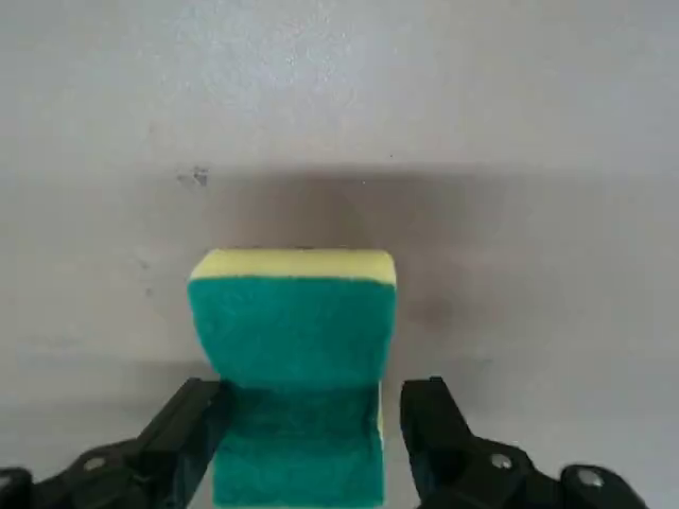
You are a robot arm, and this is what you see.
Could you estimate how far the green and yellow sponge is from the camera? 137mm.
